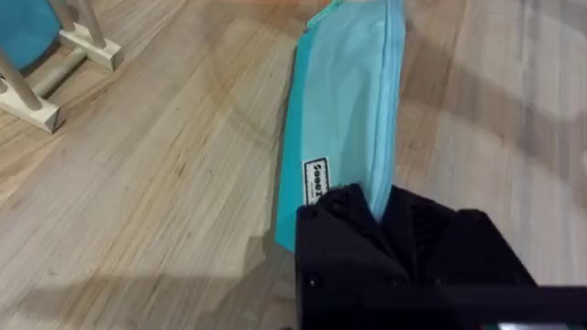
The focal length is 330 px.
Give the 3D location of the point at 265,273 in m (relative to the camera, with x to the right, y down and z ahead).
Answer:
(-0.018, 0.075, 0.237)

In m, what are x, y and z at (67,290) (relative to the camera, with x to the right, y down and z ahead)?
(-0.136, 0.074, 0.203)

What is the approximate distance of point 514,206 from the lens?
32.2 centimetres

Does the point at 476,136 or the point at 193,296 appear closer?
the point at 193,296

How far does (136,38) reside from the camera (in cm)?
28.4

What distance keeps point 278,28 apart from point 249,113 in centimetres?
10.5

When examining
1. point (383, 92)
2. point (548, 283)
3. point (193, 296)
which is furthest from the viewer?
point (548, 283)

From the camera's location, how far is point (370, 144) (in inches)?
7.54

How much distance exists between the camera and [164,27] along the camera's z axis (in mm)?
296

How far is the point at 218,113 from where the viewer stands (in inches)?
10.90

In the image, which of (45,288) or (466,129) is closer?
(45,288)

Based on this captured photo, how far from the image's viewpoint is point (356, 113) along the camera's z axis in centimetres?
20.4

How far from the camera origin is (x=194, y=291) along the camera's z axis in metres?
0.22

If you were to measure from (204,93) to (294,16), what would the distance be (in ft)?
0.45

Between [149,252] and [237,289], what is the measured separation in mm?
64

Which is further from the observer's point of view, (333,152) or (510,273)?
(333,152)

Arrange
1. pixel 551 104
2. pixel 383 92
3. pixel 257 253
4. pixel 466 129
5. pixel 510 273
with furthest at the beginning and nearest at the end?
pixel 551 104
pixel 466 129
pixel 257 253
pixel 383 92
pixel 510 273

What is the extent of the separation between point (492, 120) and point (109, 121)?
1.222 ft

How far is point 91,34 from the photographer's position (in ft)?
0.80

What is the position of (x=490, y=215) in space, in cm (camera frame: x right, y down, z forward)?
(18.6, 4.4, 31.1)

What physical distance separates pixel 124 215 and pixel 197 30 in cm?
17.8

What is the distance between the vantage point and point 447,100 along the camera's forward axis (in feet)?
1.17

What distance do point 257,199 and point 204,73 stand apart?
120 mm
